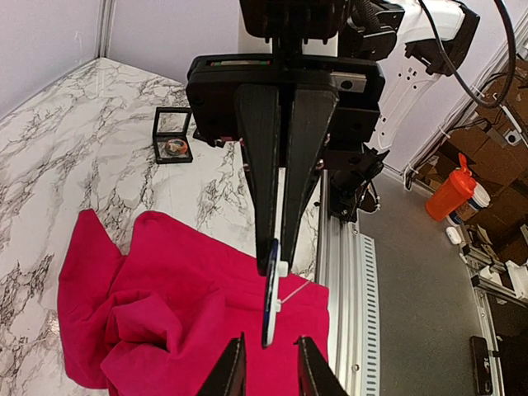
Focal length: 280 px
[request] How far must the arm move sideways so the gripper is aligned with the red cloth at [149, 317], in cm? Answer in a sentence.
[reply] It comes to 10.3 cm to the left.
[request] In the direction the gripper is pointing, how far off is the red cloth, in cm? Answer in a sentence.
[reply] It's 8.8 cm.
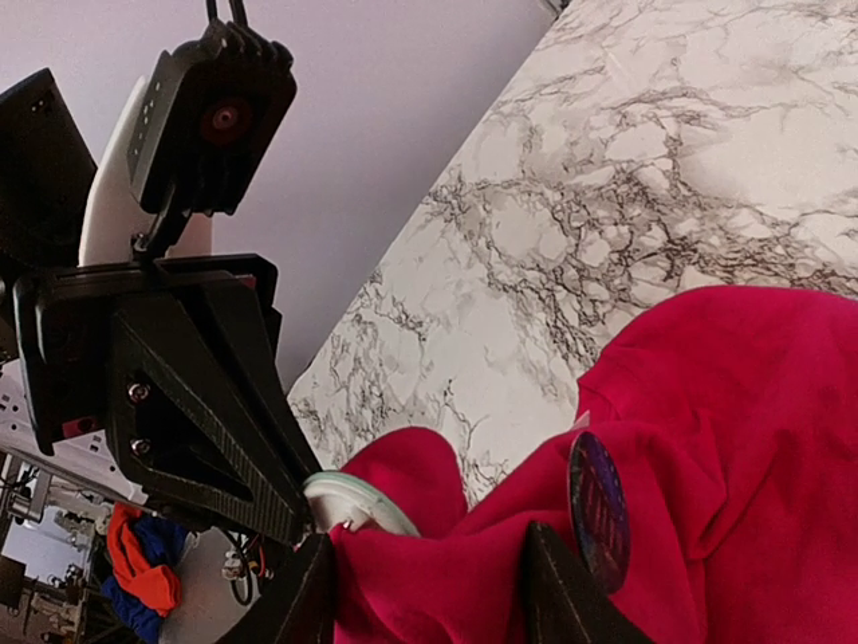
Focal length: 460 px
[request] How far must the arm move sideways so the gripper is aligned with the red cloth at [721, 401], in cm? Answer in a sentence.
[reply] It comes to 13.5 cm to the right.
[request] In the direction the gripper is pointing, how far off is the red cloth at [721, 401], in cm? Answer in a sentence.
[reply] It's 7.7 cm.
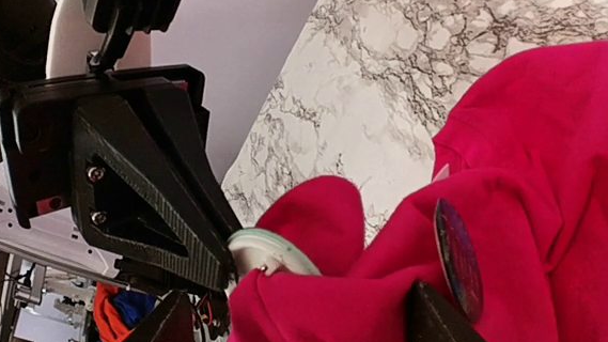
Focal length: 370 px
[request] How far must the arm move sideways so the gripper is aligned with the red cloth at [541, 141], in cm? Answer in a sentence.
[reply] It comes to 14.0 cm to the right.
[request] In the direction the gripper is pointing, how far off is the red cloth at [541, 141], in cm? Answer in a sentence.
[reply] It's 9.0 cm.
